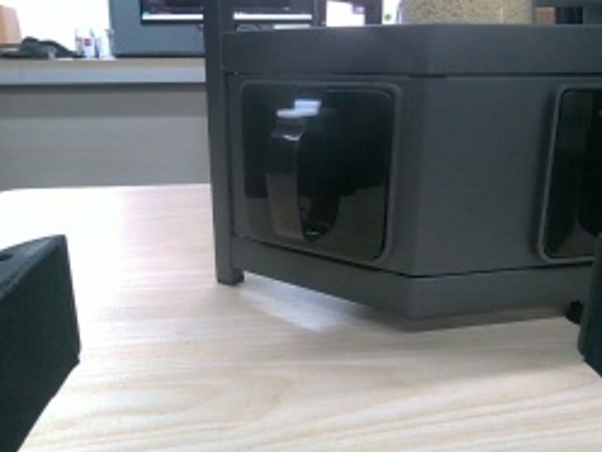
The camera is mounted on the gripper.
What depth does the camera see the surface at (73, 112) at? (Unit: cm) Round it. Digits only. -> 150
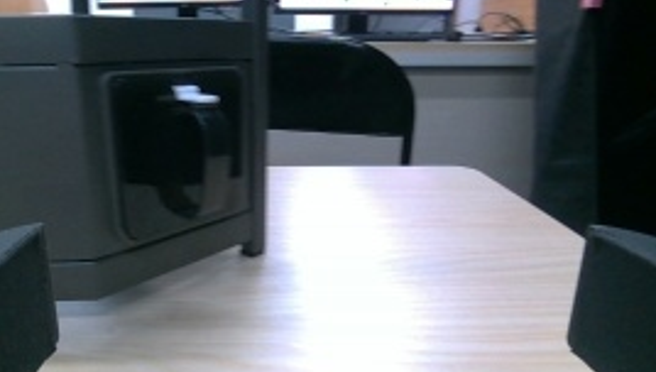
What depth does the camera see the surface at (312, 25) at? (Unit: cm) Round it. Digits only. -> 193
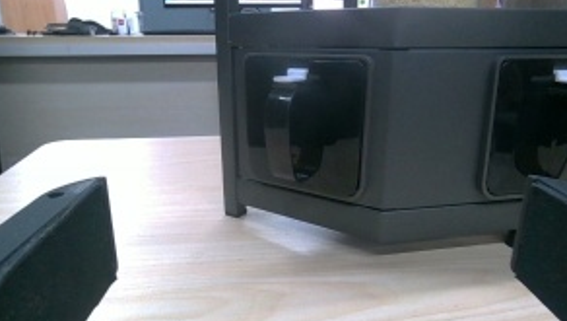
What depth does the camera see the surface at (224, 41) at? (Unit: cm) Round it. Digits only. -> 23
